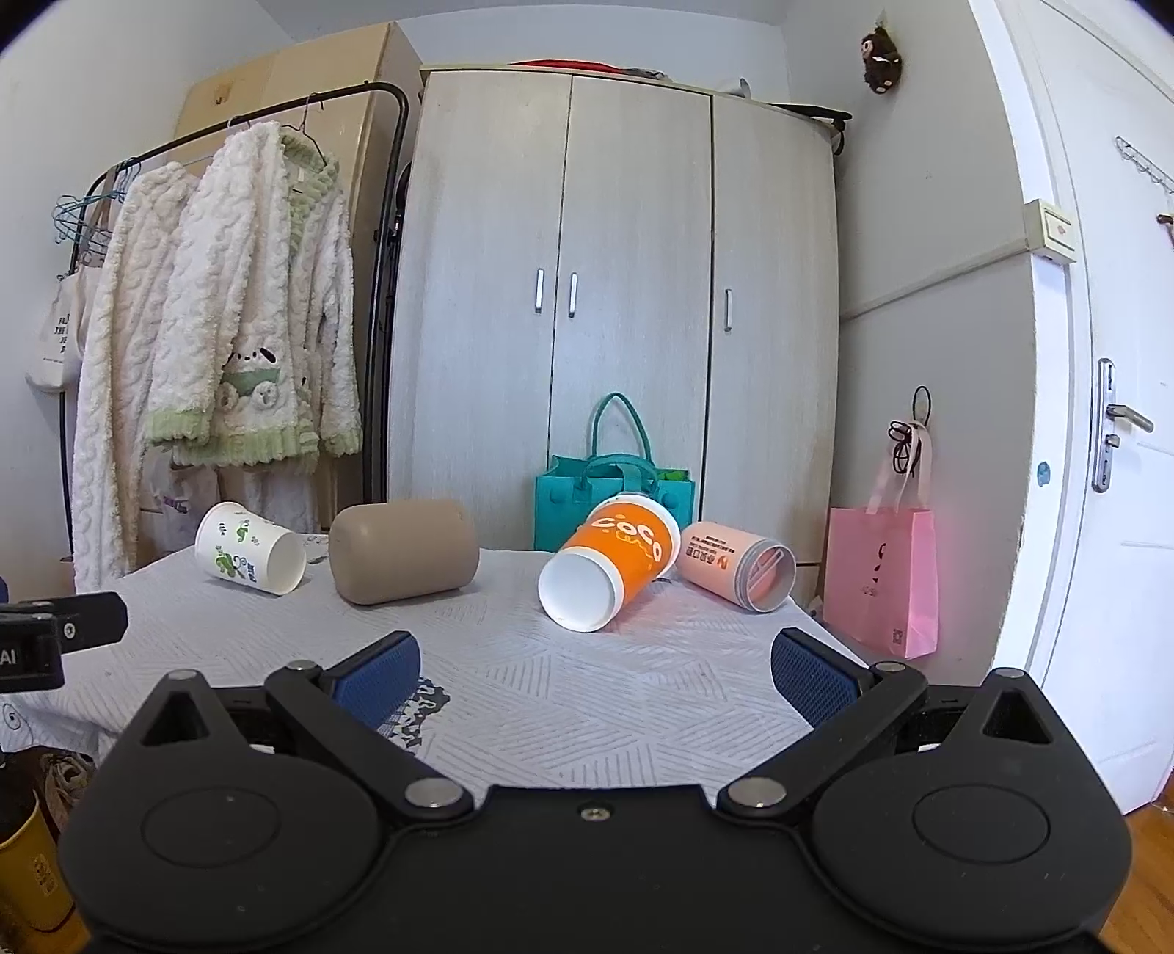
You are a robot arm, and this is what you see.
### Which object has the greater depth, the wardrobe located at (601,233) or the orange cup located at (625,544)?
wardrobe

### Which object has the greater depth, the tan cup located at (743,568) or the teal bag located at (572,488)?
teal bag

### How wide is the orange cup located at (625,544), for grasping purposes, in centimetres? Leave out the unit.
6.4

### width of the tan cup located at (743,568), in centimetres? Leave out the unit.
5.8

